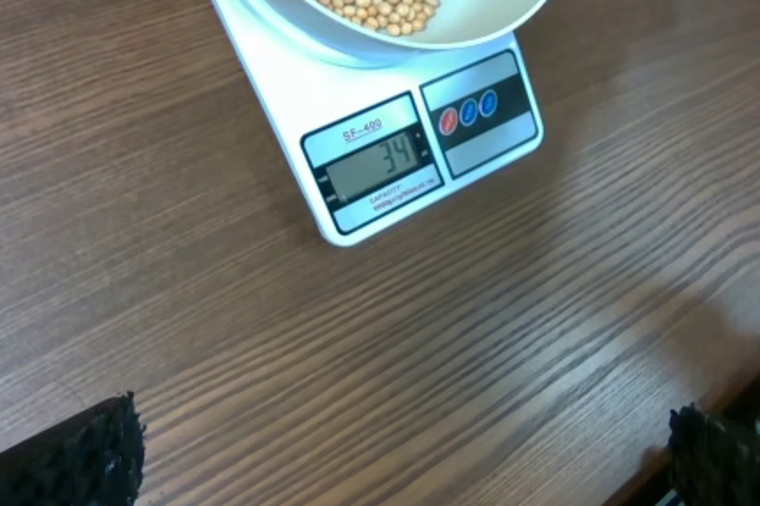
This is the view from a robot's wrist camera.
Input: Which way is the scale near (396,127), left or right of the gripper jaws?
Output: Left
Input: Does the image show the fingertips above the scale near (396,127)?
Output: No
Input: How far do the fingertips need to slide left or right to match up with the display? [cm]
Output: Left 1.8 centimetres
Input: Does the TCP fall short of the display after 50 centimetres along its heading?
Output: No
